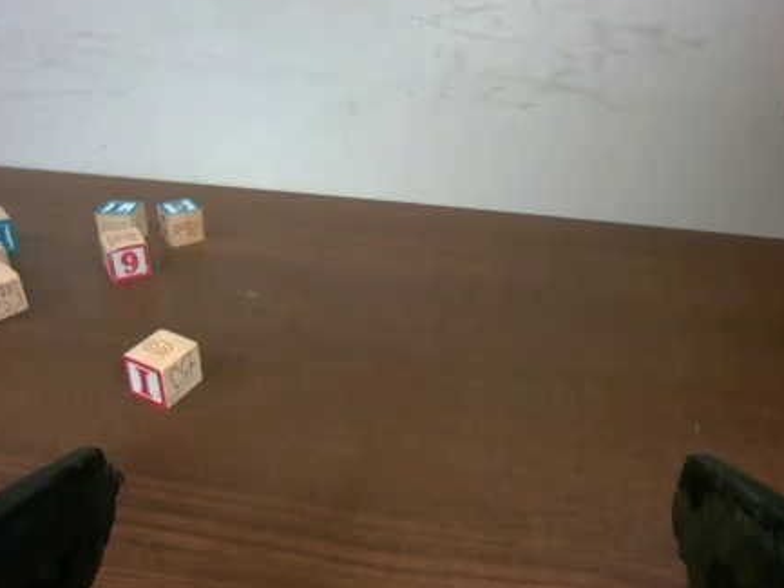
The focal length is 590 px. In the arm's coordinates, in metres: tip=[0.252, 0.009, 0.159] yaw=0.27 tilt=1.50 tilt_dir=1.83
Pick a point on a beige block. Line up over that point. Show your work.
Beige block: pixel (162, 360)
Going straight down, the gripper lands: below the picture
Error right in the picture ≈ -0.122 m
Error up in the picture ≈ 0.198 m
Picture right, in the arm's axes = (cos(yaw), sin(yaw)) = (cos(0.27), sin(0.27)) = (0.964, 0.267)
Picture up, in the arm's axes = (-sin(yaw), cos(yaw)) = (-0.267, 0.964)
Move = error right × picture right + error up × picture up = -0.122 × (0.964, 0.267) + 0.198 × (-0.267, 0.964) = (-0.170, 0.158) m
Target = tip + move = (0.252, 0.009) + (-0.170, 0.158) = (0.082, 0.167) m
Length of the move = √((-0.170)² + 0.158²) = 0.232 m
Lined up before the move (within 0.02 m)? 0.232 ≥ 0.02, so no
